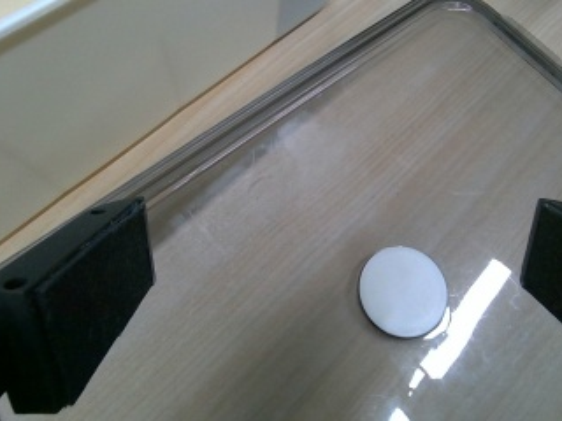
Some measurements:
### Can you tell me whether the point at (517, 149) or the point at (211, 397) is closer to the camera?
the point at (211, 397)

### I want to know how far the point at (288, 281) is from the camera. (in mm) No need to be exact. Write numbers in words.
one hundred fifty-one millimetres

### How far does the point at (288, 281) sit from the point at (211, 397)? (in mm) No need to be exact. Write numbers in words.
forty-nine millimetres

### Which object, the point at (67, 185) or the point at (100, 348), has more distance to the camera?
the point at (67, 185)

